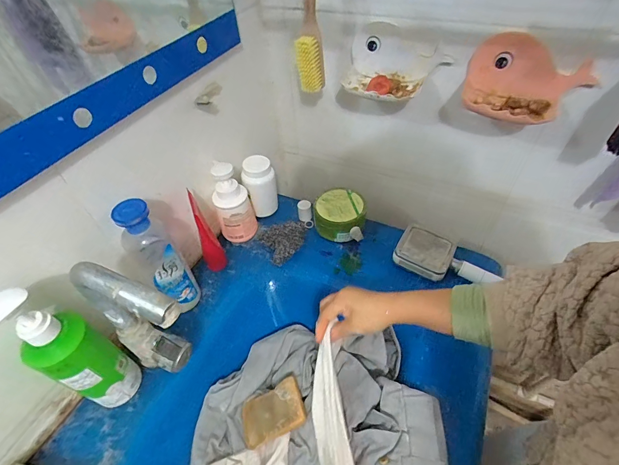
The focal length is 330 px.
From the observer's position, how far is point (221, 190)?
1.903 feet

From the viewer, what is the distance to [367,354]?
517mm

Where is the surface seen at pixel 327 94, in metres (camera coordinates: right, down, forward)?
(0.035, -0.259, 0.627)

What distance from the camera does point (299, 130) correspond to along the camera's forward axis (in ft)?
2.390

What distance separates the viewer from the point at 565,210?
583mm

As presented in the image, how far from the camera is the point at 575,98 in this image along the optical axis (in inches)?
18.06

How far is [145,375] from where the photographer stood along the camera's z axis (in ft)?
1.625

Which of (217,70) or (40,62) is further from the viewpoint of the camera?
(40,62)

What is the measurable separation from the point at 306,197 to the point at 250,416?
0.508m

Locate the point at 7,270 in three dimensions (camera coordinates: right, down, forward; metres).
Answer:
(-0.341, 0.043, 0.376)

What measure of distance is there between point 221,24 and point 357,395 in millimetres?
572

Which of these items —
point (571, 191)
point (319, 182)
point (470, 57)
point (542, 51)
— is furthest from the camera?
point (319, 182)

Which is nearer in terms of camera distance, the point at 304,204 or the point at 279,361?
the point at 279,361

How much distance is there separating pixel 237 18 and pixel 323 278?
454mm

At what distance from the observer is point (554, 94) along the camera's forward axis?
0.480 metres

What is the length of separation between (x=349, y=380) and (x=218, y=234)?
0.358 m

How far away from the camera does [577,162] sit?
53.0 cm

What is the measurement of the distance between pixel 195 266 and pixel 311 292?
0.220 m

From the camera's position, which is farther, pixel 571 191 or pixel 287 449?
pixel 571 191

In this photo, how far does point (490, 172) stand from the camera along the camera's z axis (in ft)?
1.996

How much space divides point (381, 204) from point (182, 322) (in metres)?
0.475

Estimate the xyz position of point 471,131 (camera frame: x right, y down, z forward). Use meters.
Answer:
(0.273, -0.170, 0.560)

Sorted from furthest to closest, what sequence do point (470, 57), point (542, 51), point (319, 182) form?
point (319, 182) → point (470, 57) → point (542, 51)
